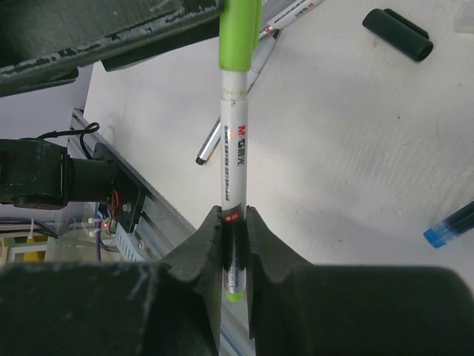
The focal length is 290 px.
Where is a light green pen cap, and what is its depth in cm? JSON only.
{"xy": [241, 15], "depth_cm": 8.8}
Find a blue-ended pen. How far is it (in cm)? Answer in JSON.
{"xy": [458, 222], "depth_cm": 13.3}
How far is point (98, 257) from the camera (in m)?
0.443
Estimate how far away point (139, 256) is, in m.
0.371
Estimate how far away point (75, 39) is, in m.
0.085
